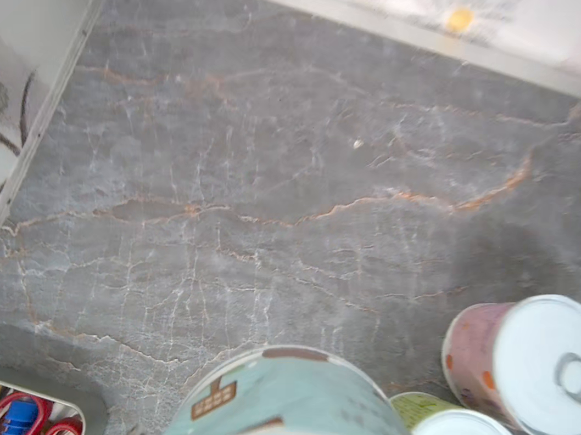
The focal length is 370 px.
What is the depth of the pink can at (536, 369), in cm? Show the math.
Actual size ≈ 7.5 cm
Edge pixels: (510, 426), (569, 298)
Size in pixels = sqrt((569 - 510)^2 + (426 - 298)^2) = 141 px
Depth = focal length * actual size / size in pixels = 370 * 7.5 / 141 = 19.7 cm
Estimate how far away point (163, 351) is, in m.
0.25
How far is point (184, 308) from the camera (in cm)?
25.5
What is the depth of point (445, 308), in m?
0.26
